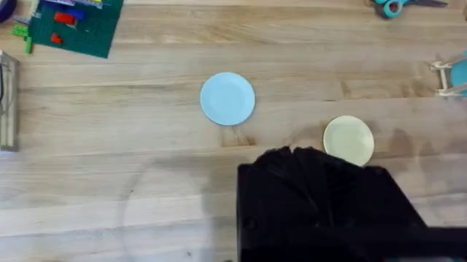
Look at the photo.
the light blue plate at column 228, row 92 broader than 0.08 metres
Yes.
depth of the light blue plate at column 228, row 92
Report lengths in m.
Approximately 0.560 metres.
